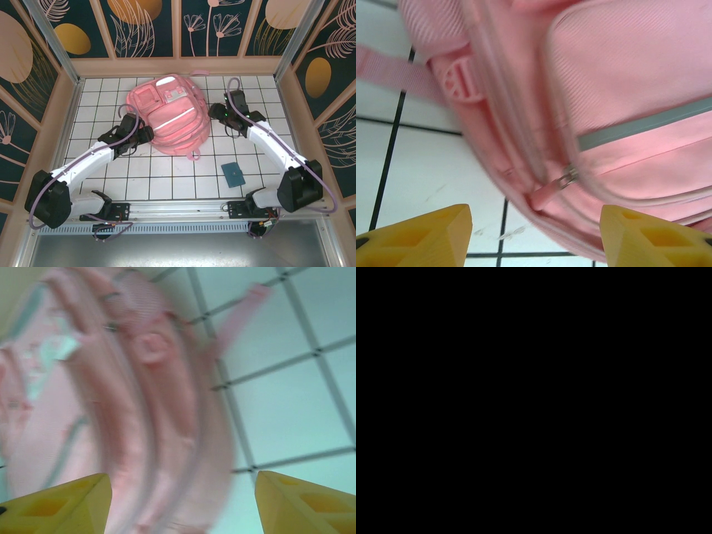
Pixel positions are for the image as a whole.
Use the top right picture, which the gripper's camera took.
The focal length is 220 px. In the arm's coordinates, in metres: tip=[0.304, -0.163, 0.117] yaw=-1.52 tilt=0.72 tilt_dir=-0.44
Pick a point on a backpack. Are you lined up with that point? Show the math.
Backpack: pixel (623, 83)
Going straight down, the gripper lands at: (486, 191)
Error right in the picture ≈ 0.071 m
Error up in the picture ≈ 0.075 m
Picture right, in the arm's axes = (cos(yaw), sin(yaw)) = (cos(-1.52), sin(-1.52)) = (0.051, -0.999)
Picture up, in the arm's axes = (-sin(yaw), cos(yaw)) = (0.999, 0.051)
Move = error right × picture right + error up × picture up = 0.071 × (0.051, -0.999) + 0.075 × (0.999, 0.051) = (0.079, -0.067) m
Goal = tip + move = (0.304, -0.163) + (0.079, -0.067) = (0.383, -0.230) m
Length of the move = √(0.079² + (-0.067)²) = 0.104 m
Lined up (within 0.02 m)? 0.104 ≥ 0.02, so no
